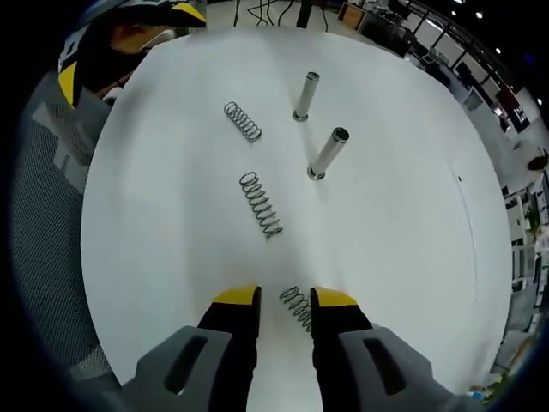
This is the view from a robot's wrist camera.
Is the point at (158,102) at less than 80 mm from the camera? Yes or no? No.
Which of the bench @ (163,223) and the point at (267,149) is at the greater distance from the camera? The point at (267,149).
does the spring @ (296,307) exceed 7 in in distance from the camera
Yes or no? No.
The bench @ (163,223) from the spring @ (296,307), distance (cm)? 12.8 cm.
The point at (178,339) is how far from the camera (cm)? 4.8 cm.
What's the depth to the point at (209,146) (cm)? 15.5 cm.
